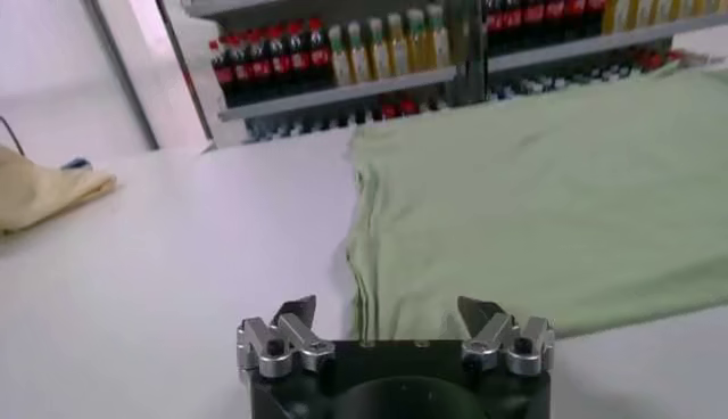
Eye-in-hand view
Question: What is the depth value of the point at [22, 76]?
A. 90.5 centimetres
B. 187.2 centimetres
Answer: B. 187.2 centimetres

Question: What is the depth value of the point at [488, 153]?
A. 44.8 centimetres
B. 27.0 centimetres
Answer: A. 44.8 centimetres

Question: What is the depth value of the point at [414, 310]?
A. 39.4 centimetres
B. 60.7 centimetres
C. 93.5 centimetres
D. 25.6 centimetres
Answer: D. 25.6 centimetres

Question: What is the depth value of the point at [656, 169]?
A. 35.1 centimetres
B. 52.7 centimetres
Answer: A. 35.1 centimetres

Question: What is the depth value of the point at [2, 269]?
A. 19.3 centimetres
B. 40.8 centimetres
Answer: B. 40.8 centimetres

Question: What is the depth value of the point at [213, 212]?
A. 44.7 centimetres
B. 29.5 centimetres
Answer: A. 44.7 centimetres

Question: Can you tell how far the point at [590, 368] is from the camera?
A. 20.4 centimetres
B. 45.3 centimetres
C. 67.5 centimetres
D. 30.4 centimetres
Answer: A. 20.4 centimetres

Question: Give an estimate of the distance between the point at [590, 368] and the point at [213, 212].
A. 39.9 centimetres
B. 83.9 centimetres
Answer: A. 39.9 centimetres

